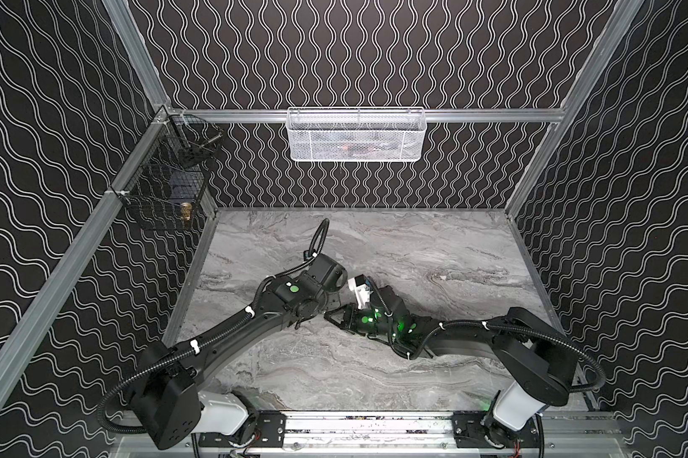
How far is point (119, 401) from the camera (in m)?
0.768
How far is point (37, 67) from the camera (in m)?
0.549
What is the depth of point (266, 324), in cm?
51.2
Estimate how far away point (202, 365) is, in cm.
43.3
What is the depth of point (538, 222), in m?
1.090
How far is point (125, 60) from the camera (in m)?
0.788
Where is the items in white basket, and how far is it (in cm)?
(353, 150), 90.8 cm
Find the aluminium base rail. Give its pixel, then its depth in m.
(371, 429), 0.769 m
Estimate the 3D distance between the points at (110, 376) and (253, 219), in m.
0.642
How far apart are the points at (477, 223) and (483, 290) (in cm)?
29.5
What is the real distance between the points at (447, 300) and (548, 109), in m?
0.651
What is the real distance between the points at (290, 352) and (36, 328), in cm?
53.3
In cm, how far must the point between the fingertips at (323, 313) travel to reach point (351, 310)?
11.2
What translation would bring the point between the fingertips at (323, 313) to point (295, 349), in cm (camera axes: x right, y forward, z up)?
-8.5, 7.0, -11.6
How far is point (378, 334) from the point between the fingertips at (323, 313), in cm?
16.4
